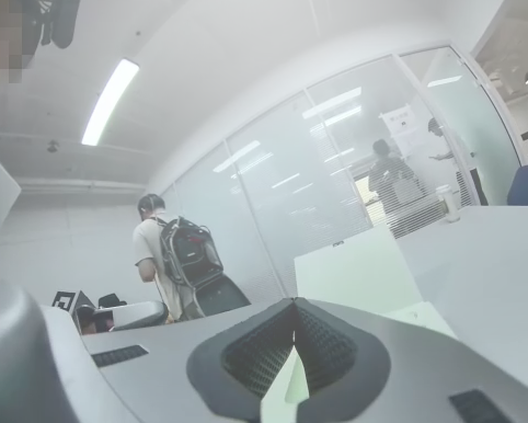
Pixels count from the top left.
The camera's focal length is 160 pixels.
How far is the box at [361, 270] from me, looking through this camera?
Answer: Maybe 39.6 cm.
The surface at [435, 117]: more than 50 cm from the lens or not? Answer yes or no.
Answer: Yes
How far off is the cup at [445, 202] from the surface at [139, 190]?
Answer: Looks like 385.1 cm.
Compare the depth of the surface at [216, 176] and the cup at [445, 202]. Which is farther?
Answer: I'd go with the surface at [216, 176].
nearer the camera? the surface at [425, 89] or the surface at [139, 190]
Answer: Closer: the surface at [425, 89]
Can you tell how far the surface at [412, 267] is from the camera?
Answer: The depth is 42.9 cm.
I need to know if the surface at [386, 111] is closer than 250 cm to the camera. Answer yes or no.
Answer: Yes
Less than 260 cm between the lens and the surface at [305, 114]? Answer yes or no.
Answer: Yes
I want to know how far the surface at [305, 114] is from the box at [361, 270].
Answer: ~160.3 cm
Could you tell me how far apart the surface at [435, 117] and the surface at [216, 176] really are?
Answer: The distance is about 244.8 cm.
